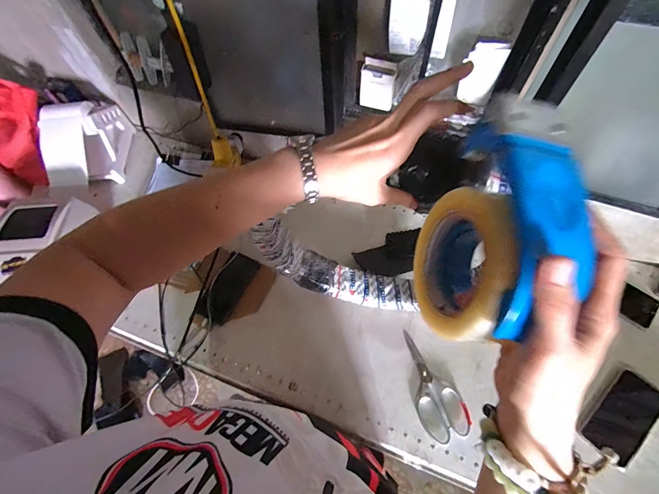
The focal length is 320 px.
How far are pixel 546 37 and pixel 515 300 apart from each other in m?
0.479

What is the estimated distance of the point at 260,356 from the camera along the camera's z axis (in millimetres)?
673

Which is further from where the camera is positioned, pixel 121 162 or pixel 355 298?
pixel 121 162

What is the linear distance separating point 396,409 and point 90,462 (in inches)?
21.58

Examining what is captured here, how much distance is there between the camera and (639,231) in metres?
0.633

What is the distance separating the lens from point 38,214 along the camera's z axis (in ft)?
2.341

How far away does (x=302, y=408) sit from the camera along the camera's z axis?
0.625m

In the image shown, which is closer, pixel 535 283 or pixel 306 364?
pixel 535 283

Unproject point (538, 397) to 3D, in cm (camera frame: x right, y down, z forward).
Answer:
(12.4, 8.9, 19.2)

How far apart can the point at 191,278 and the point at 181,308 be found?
0.071 meters

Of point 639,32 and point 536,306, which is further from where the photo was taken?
point 639,32

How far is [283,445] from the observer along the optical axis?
244mm

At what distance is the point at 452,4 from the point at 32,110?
3.383ft

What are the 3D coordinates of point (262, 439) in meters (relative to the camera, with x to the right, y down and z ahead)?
(-0.049, 0.141, 0.238)

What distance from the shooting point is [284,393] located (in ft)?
2.090

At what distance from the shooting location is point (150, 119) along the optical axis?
0.965m

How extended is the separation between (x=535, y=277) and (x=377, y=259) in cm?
57.6

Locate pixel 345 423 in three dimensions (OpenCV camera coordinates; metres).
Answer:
(0.030, 0.330, 0.606)

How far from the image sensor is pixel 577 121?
0.599 metres

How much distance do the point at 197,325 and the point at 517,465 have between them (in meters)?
0.637

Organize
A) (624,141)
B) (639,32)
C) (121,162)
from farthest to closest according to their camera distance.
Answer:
(121,162)
(624,141)
(639,32)

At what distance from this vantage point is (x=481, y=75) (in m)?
0.564

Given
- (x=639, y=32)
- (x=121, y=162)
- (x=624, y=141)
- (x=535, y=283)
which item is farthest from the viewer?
(x=121, y=162)
